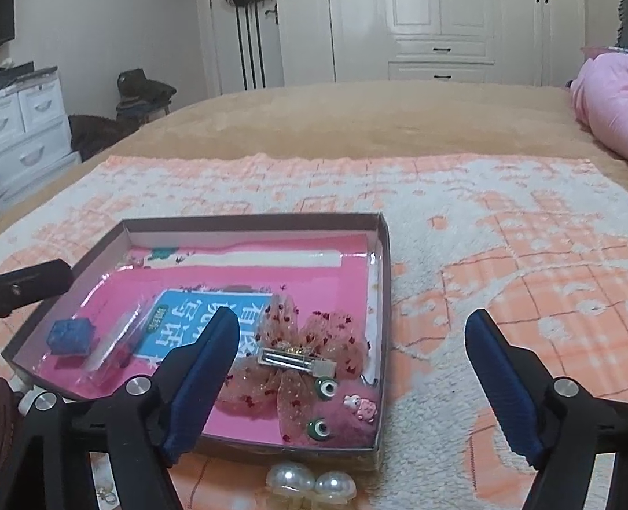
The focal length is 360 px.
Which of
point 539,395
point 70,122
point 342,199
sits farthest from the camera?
point 70,122

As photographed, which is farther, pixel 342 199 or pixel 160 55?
pixel 160 55

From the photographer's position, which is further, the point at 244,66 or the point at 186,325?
the point at 244,66

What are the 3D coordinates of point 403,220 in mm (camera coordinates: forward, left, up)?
(371, -96, 37)

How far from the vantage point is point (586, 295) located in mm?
236

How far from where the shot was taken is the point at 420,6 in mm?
1954

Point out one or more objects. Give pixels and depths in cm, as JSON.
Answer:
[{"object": "shallow brown-walled tray", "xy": [383, 282], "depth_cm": 26.0}, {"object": "sheer pink butterfly hair clip", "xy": [298, 352], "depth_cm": 20.8}, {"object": "white-and-orange patterned blanket", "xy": [558, 259], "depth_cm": 28.0}]

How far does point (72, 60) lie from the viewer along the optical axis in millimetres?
1559

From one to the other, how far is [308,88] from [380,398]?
1.487m

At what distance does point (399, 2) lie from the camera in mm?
1975

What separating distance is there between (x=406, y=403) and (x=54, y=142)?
178.4 centimetres

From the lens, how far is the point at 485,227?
1.121ft

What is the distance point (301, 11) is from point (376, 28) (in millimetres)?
571

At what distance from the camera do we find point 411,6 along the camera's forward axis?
6.456 ft

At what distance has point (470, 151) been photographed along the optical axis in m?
0.563

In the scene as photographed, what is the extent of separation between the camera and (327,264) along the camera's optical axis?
0.328m

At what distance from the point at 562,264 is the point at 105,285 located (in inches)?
18.12

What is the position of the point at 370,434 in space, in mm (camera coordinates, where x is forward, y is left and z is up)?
(159, -26, -90)
